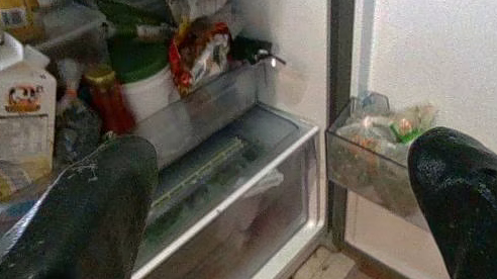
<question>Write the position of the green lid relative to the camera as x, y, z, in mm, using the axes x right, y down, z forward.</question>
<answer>[-179, -106, 591]</answer>
